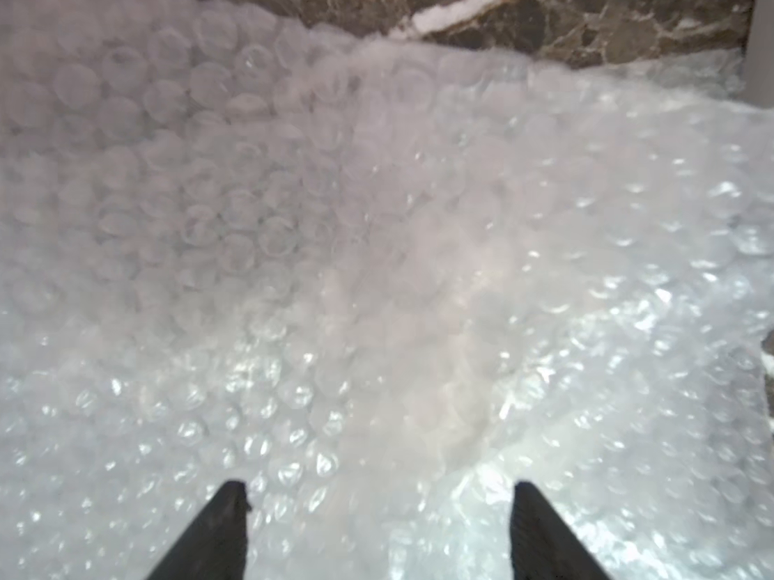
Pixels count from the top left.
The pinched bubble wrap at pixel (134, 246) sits 8.7 centimetres from the gripper's fingertips.
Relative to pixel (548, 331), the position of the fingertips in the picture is lower.
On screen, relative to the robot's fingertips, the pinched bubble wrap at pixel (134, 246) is higher.
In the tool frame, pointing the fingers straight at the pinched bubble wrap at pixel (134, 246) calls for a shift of 6.5 centimetres left and 3.0 centimetres up.
